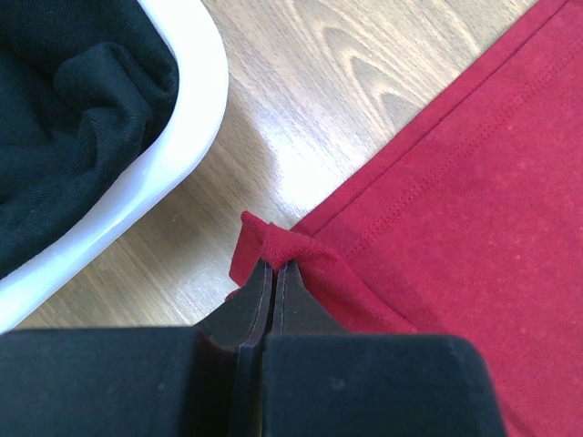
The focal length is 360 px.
What's the range from the camera to point (517,56)? -> 20.0 centimeters
What's the range from the camera to point (57,372)? -> 3.1 centimeters
What's the range from the camera to point (331,123)? -> 20.5 centimeters
What's the range from the camera to point (287,275)? -> 12.0 centimeters
What's the range from the camera to point (163,186)? -> 10.3 centimeters
What's the range from the camera to point (375,290)? -> 20.4 centimeters
